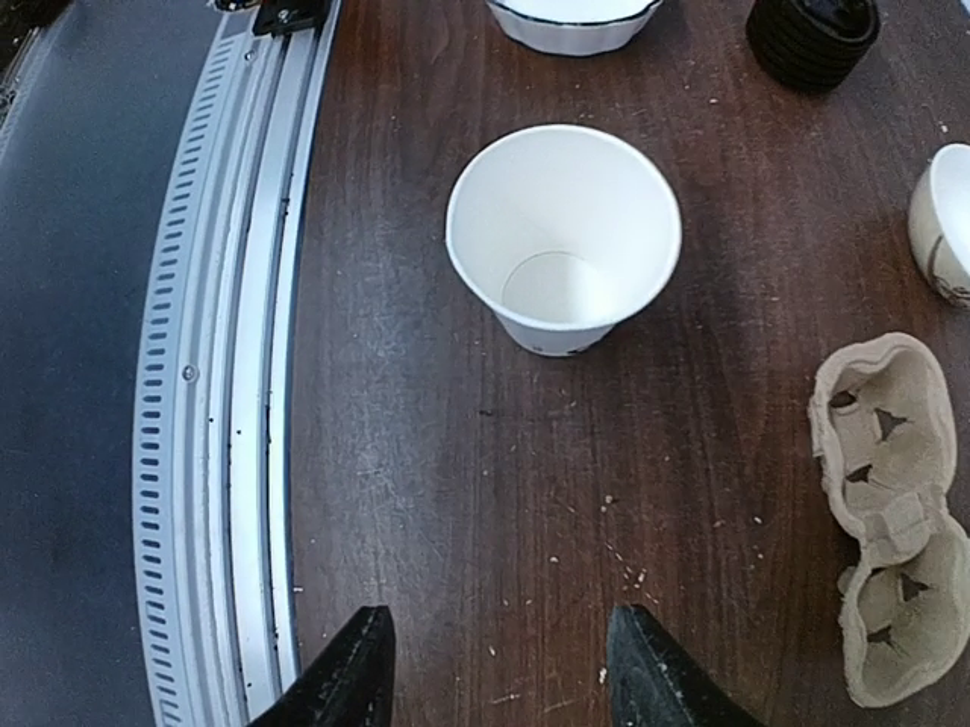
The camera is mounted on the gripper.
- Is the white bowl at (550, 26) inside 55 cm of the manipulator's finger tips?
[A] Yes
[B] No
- [A]
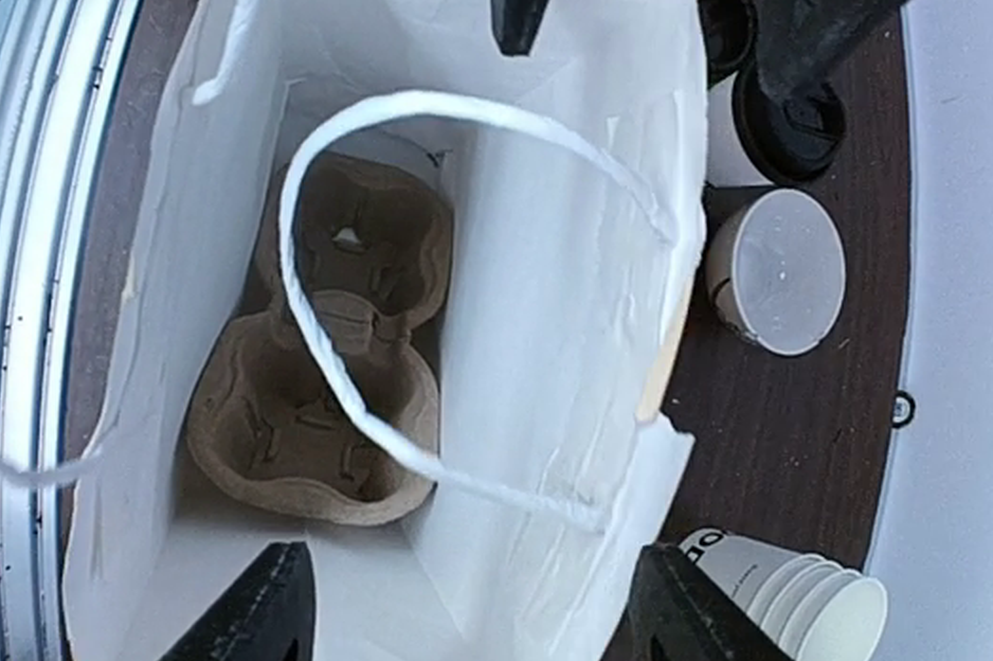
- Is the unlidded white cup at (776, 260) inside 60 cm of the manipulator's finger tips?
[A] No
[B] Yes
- [B]
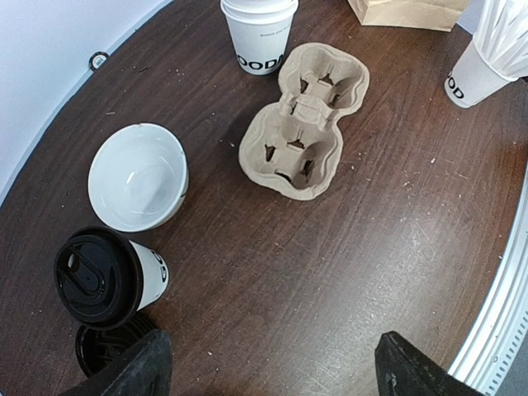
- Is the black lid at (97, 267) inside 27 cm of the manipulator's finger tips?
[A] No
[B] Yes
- [B]
